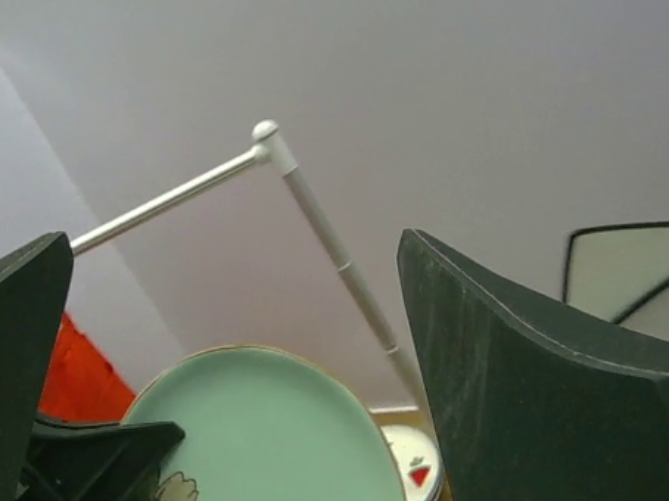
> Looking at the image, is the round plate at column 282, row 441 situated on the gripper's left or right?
Right.
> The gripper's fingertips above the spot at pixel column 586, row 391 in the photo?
Yes.
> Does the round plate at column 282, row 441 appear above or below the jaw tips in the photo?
Below.
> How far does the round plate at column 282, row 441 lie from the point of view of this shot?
37.2 cm.
